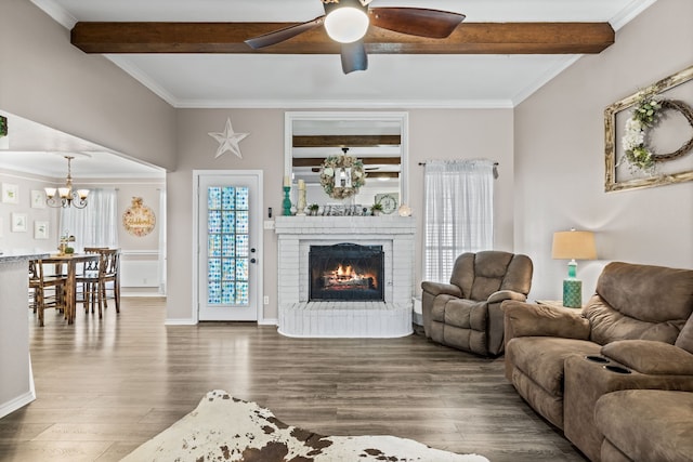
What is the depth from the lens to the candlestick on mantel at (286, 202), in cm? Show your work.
Edge pixels: (286, 185), (286, 216)
Actual size across the line of sight ≈ 39.6 cm
Size in the image = 216 - 185 = 31 px
Focal length ≈ 400 px
Distance from the camera = focal length × actual size / size in the image = 400 × 39.6 / 31 = 511.0 cm
